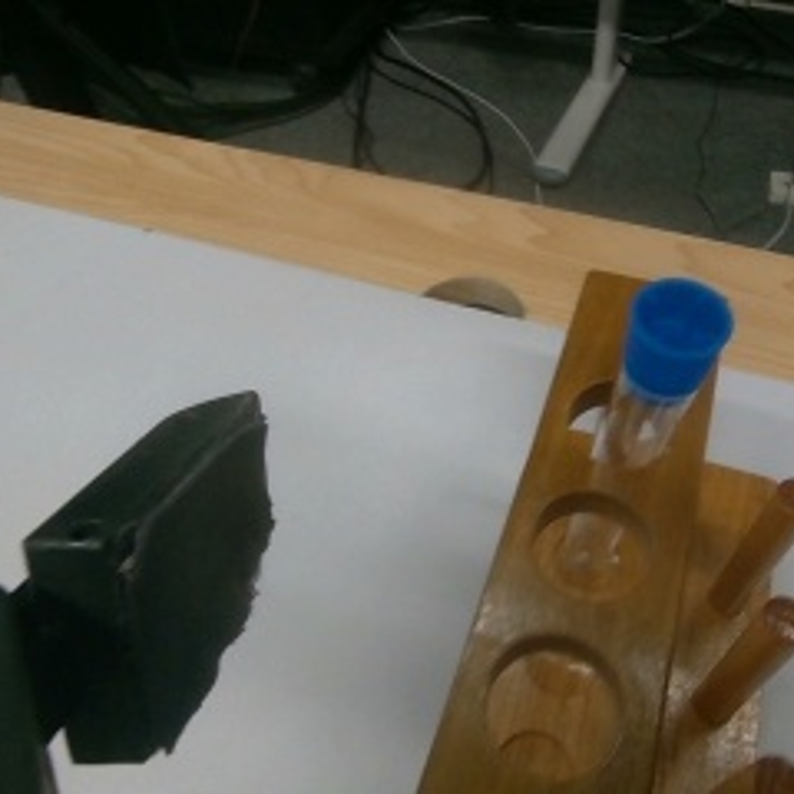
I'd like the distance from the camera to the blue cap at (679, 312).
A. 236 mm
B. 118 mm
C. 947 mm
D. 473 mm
B.
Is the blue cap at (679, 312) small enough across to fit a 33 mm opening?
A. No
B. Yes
B.
